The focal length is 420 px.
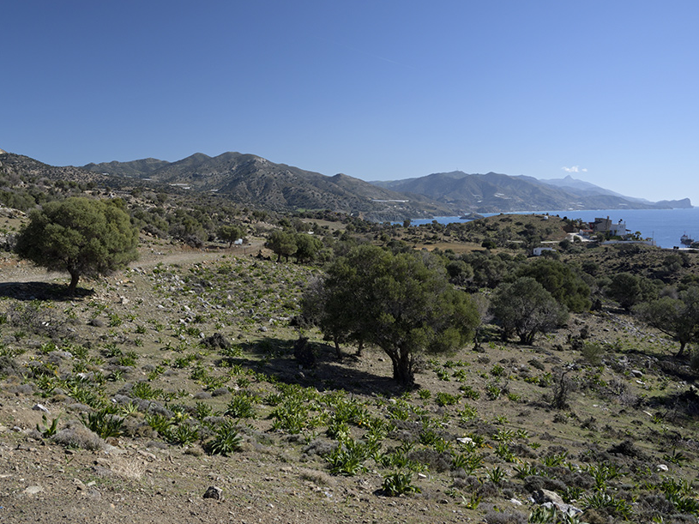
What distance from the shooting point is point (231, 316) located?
24974mm

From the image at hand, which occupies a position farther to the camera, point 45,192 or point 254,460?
point 45,192

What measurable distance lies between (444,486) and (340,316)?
9.84 m

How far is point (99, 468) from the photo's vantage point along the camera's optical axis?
19.9 feet

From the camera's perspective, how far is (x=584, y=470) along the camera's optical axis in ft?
34.5

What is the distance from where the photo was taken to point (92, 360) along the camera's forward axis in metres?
12.6

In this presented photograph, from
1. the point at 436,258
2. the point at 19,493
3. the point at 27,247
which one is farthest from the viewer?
the point at 436,258

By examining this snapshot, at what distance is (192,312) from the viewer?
23539 millimetres

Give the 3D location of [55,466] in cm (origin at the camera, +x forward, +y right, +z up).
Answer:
(589, -428, -297)

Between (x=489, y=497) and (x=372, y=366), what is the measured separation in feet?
39.1

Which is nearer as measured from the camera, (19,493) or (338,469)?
(19,493)

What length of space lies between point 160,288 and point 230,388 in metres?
15.8

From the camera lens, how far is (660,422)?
17.3m

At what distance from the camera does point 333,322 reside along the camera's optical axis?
17.9 m

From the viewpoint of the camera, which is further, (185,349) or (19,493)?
(185,349)

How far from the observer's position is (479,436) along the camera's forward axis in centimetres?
1217

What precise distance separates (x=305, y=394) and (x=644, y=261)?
8620 cm

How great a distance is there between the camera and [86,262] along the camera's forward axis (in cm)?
1960

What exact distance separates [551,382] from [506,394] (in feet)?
14.8

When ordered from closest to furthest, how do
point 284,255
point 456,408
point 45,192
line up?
point 456,408 < point 284,255 < point 45,192

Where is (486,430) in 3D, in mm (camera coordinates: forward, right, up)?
(12952, 4075, -5070)

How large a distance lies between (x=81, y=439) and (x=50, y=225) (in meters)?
15.6

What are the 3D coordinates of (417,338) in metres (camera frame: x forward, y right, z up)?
(16.14, 2.52, -2.89)
